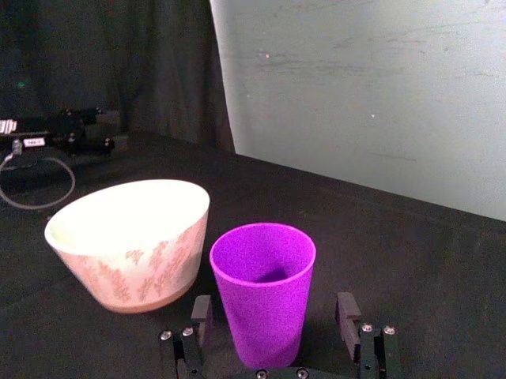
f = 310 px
[request] Measure the width of the bowl from the image. [centimeters]
[reply] Approx. 10.6 centimeters
